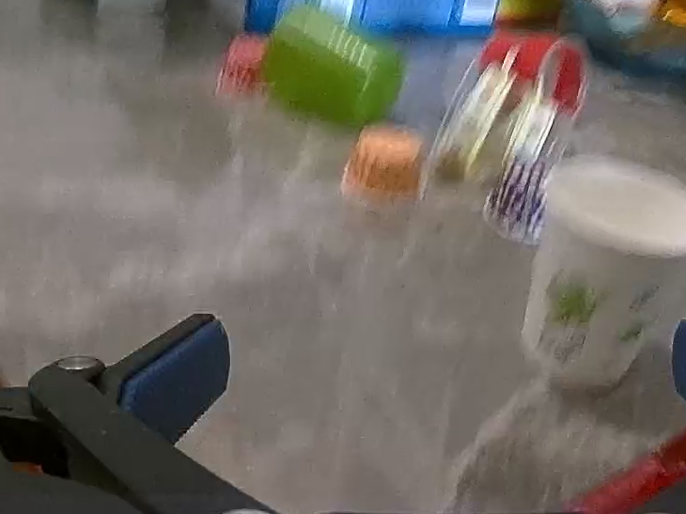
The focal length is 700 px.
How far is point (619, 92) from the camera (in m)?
0.71
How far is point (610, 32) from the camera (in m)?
0.74
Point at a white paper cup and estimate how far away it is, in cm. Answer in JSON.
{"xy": [624, 225], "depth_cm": 27.5}
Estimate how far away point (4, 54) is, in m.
0.49
